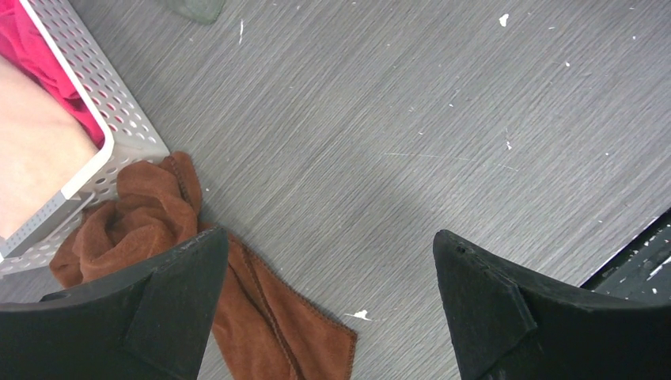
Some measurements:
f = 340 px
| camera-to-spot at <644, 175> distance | 25.9 cm |
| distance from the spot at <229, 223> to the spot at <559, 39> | 32.8 cm |
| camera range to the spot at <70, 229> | 32.6 cm |
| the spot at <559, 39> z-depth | 27.5 cm |
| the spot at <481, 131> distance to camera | 28.5 cm |
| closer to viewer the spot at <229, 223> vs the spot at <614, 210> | The spot at <614, 210> |
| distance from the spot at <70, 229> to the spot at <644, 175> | 50.0 cm |
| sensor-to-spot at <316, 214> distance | 31.2 cm |
